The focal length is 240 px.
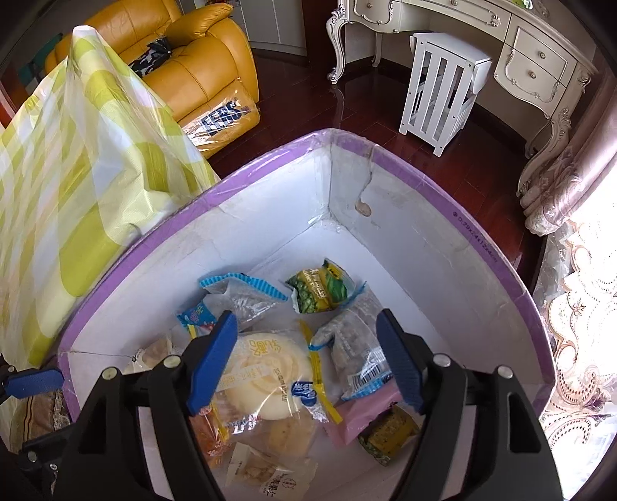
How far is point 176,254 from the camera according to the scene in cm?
15.3

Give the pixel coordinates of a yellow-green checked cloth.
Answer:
[77, 193]

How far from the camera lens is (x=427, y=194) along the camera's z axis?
12.9 cm

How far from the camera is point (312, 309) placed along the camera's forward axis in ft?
0.631

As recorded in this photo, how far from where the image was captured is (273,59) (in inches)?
55.06

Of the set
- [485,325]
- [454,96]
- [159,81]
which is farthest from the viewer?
[454,96]

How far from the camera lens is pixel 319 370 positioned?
16.8 cm

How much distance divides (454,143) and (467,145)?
8.4 cm

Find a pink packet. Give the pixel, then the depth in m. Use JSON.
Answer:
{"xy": [359, 416], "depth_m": 0.154}

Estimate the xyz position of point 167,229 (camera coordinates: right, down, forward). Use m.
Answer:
(-0.090, -0.016, 0.133)

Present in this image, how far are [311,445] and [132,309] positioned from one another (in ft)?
0.625

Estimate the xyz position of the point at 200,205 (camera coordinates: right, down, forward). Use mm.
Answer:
(-67, -30, 136)

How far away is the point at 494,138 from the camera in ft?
3.024

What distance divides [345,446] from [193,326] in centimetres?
17.6

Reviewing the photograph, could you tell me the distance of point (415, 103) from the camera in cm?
75.3

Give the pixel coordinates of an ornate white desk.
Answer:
(540, 58)

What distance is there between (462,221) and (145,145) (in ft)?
0.716

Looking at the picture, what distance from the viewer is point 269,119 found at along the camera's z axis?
1026mm

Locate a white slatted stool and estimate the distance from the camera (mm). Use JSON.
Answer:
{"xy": [444, 89], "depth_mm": 592}

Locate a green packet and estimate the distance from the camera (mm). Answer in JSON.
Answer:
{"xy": [322, 287], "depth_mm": 195}

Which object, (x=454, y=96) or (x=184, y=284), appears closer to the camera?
(x=184, y=284)

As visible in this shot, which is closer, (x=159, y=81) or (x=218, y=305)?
(x=218, y=305)

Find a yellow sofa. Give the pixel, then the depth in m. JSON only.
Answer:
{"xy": [193, 69], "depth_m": 0.589}
